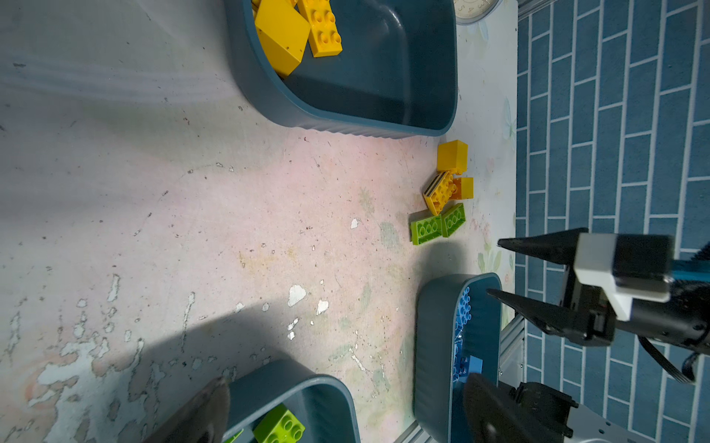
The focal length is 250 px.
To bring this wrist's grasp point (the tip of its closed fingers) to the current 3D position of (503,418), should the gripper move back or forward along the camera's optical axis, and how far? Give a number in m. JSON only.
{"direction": "back", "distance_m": 0.025}

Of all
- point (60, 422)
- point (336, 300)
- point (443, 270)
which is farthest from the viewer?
point (443, 270)

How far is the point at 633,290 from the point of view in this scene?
16.9 centimetres

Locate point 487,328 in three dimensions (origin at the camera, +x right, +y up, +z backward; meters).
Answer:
(0.248, -0.146, -0.437)

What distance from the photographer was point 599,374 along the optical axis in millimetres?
629

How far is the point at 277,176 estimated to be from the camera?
0.753 feet

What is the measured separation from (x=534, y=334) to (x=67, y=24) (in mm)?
991

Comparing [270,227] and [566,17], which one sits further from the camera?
[566,17]

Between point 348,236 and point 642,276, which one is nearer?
point 642,276

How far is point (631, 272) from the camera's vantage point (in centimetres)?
16.2

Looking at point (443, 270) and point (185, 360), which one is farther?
point (443, 270)

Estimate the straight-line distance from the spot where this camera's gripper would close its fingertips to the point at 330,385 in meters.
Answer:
0.123

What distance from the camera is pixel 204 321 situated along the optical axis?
7.82 inches

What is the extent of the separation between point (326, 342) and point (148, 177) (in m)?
0.214

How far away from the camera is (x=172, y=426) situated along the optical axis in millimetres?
70

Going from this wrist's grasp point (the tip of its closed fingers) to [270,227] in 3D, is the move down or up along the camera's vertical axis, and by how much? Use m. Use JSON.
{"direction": "up", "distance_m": 0.061}

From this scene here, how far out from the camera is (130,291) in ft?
0.554

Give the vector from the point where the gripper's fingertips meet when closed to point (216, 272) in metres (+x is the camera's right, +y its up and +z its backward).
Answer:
(-0.105, 0.026, -0.108)

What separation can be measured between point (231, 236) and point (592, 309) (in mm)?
328

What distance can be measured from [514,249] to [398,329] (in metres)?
0.177

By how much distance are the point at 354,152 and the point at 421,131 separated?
0.076 m

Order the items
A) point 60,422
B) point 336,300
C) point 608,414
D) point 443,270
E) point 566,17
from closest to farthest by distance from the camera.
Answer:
point 60,422, point 336,300, point 443,270, point 566,17, point 608,414

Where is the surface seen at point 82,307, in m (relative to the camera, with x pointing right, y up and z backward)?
(-0.165, -0.039, -0.155)

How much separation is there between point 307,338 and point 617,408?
845 mm

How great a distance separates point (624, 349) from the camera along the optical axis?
1.929 feet

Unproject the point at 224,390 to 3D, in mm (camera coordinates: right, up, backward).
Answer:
(-43, -49, -87)

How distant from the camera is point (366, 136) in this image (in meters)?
0.285
